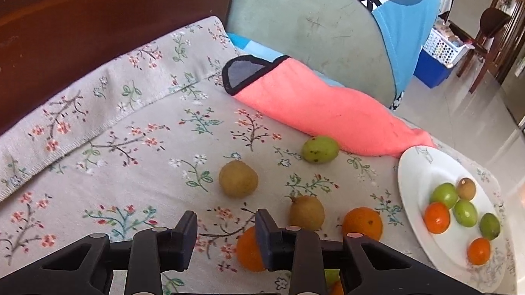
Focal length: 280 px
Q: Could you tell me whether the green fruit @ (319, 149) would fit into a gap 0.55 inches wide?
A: no
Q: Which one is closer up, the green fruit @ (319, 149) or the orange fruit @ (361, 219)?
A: orange fruit
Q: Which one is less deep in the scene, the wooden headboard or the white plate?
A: wooden headboard
